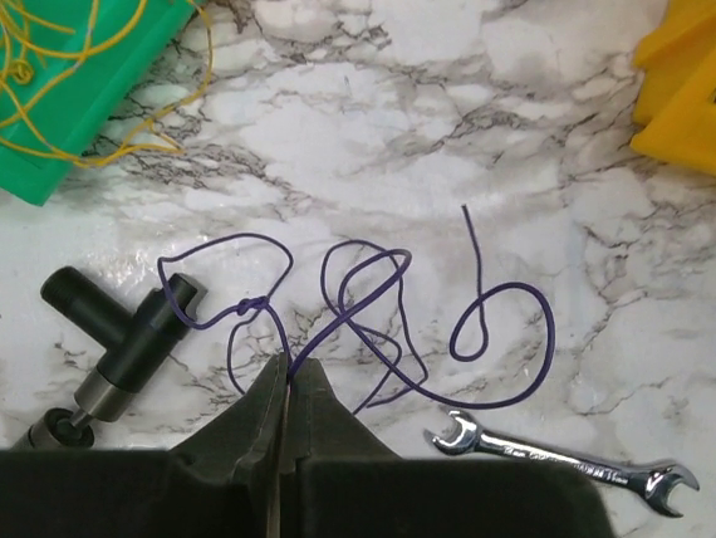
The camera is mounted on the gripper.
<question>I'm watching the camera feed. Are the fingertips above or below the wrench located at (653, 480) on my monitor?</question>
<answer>Above</answer>
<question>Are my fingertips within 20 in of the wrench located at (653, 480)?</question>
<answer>Yes</answer>
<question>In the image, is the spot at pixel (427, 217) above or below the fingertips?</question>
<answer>Above</answer>
